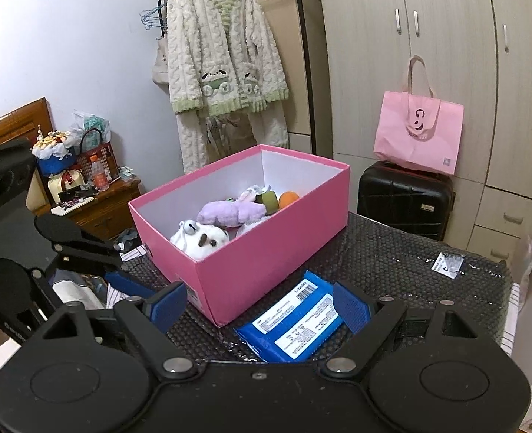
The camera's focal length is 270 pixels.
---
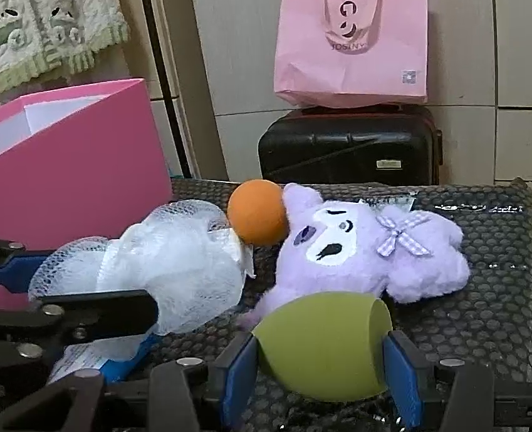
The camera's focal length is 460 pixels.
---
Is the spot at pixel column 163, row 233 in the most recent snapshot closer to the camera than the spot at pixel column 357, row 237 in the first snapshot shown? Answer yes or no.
yes
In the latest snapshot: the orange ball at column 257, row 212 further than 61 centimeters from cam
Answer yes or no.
no
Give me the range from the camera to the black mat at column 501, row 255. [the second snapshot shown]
24.0 centimeters
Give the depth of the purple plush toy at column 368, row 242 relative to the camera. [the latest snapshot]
22.9 centimeters
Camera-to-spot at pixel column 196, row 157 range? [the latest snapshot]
138.9 centimeters
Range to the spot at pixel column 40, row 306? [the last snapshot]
14.3 centimeters
